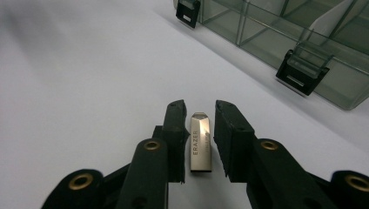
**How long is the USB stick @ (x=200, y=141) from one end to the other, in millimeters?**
34

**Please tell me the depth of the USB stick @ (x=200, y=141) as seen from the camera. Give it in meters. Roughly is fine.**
0.11

